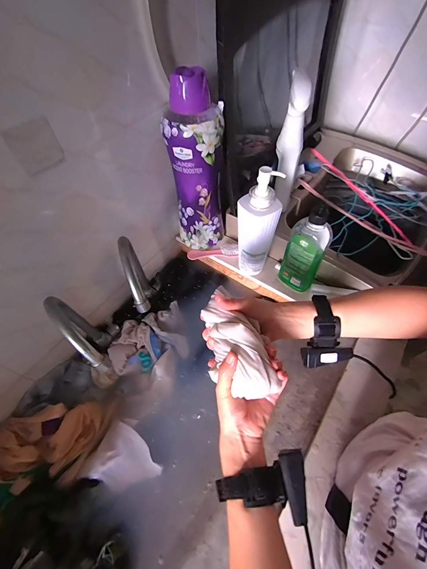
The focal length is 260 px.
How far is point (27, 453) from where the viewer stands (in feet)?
1.564

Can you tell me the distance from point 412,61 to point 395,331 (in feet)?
2.956

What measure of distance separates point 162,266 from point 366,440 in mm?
556

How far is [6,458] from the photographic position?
1.534 ft

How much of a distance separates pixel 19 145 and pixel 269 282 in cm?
49.1

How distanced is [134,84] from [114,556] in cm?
73.2

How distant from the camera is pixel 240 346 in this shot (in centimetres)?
32.6

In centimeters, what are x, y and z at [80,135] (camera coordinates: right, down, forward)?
(-19.1, -21.5, 37.5)

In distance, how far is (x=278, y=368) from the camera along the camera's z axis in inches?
13.02

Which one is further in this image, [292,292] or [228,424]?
[292,292]

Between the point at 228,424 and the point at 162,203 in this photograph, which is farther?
the point at 162,203

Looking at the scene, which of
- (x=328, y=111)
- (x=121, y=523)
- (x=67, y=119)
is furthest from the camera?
(x=328, y=111)

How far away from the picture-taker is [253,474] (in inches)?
11.62

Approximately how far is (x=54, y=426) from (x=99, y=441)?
9.7 centimetres

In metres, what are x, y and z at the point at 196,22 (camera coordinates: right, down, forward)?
(-0.030, -0.454, 0.450)

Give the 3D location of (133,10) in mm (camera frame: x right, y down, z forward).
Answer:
(-110, -378, 358)

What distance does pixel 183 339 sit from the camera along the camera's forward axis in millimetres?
619

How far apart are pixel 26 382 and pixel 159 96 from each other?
59.1cm

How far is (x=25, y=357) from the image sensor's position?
481 millimetres

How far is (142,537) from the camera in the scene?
0.416 meters

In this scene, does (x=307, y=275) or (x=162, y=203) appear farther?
(x=162, y=203)

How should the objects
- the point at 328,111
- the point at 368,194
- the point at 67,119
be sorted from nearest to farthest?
the point at 67,119
the point at 368,194
the point at 328,111

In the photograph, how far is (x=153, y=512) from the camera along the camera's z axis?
1.416 feet
